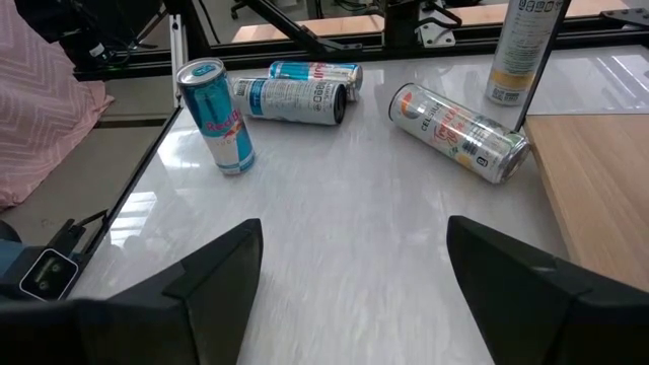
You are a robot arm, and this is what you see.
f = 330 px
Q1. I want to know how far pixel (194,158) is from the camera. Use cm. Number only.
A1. 45.7

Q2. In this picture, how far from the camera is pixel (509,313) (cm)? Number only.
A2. 7.6

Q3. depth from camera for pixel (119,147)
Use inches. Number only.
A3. 73.5

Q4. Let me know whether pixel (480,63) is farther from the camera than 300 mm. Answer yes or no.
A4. yes

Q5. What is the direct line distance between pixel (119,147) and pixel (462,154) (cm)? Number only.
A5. 201.2

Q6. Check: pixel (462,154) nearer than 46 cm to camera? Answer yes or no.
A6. yes

